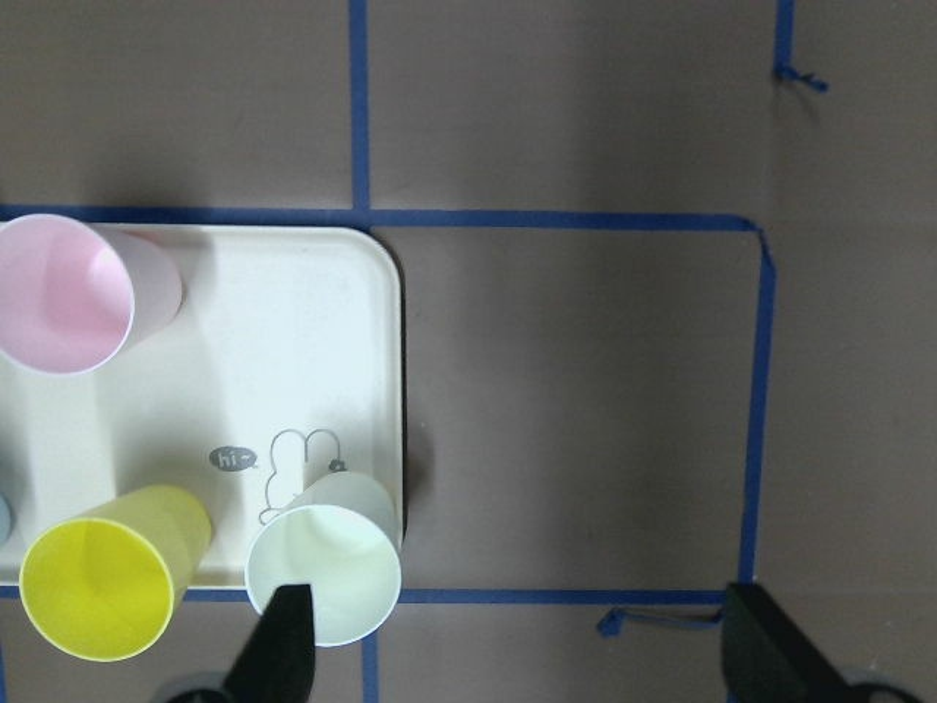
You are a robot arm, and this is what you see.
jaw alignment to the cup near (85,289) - 0.22 metres left / 0.07 metres up
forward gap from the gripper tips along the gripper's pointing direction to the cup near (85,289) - 0.21 metres
